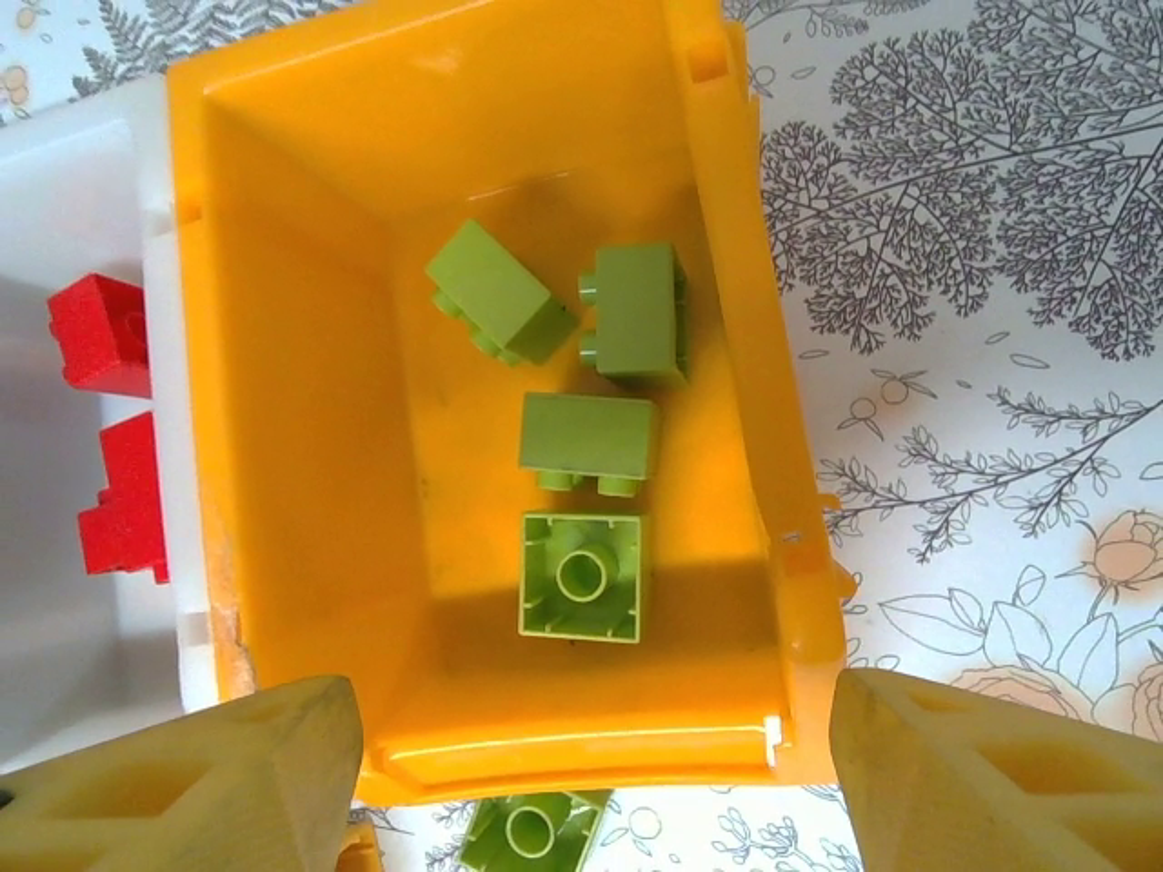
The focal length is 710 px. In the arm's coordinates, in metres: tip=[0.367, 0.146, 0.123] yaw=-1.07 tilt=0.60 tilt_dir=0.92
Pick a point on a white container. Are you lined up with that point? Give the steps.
White container: at (102, 653)
Going straight down, the gripper lands at: (695, 603)
Gap right in the image ≈ -0.196 m
Gap up in the image ≈ -0.019 m
Image right, in the arm's axes = (cos(yaw), sin(yaw)) = (cos(-1.07), sin(-1.07)) = (0.480, -0.877)
Image up, in the arm's axes = (-sin(yaw), cos(yaw)) = (0.877, 0.480)
Move = gap right × image right + gap up × image up = -0.196 × (0.480, -0.877) + (-0.019) × (0.877, 0.480) = (-0.111, 0.163) m
Goal = tip + move = (0.367, 0.146) + (-0.111, 0.163) = (0.256, 0.309) m
Length of the move = √((-0.111)² + 0.163²) = 0.197 m
Lined up (within 0.02 m)? 0.197 ≥ 0.02, so no
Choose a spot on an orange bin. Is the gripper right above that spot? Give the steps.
Orange bin: at (340, 140)
Going straight down, the gripper lands at: (695, 603)
Gap right in the image ≈ -0.075 m
Gap up in the image ≈ 0.116 m
Image right, in the arm's axes = (cos(yaw), sin(yaw)) = (cos(-1.07), sin(-1.07)) = (0.480, -0.877)
Image up, in the arm's axes = (-sin(yaw), cos(yaw)) = (0.877, 0.480)
Move = gap right × image right + gap up × image up = -0.075 × (0.480, -0.877) + 0.116 × (0.877, 0.480) = (0.066, 0.121) m
Goal = tip + move = (0.367, 0.146) + (0.066, 0.121) = (0.433, 0.267) m
Length of the move = √(0.066² + 0.121²) = 0.138 m
Lined up (within 0.02 m)? 0.138 ≥ 0.02, so no
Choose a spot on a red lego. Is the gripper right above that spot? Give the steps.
Red lego: at (99, 313)
Going straight down, the gripper lands at: (695, 603)
Gap right in the image ≈ -0.173 m
Gap up in the image ≈ 0.088 m
Image right, in the arm's axes = (cos(yaw), sin(yaw)) = (cos(-1.07), sin(-1.07)) = (0.480, -0.877)
Image up, in the arm's axes = (-sin(yaw), cos(yaw)) = (0.877, 0.480)
Move = gap right × image right + gap up × image up = -0.173 × (0.480, -0.877) + 0.088 × (0.877, 0.480) = (-0.006, 0.194) m
Goal = tip + move = (0.367, 0.146) + (-0.006, 0.194) = (0.361, 0.340) m
Length of the move = √((-0.006)² + 0.194²) = 0.194 m
Lined up (within 0.02 m)? 0.194 ≥ 0.02, so no
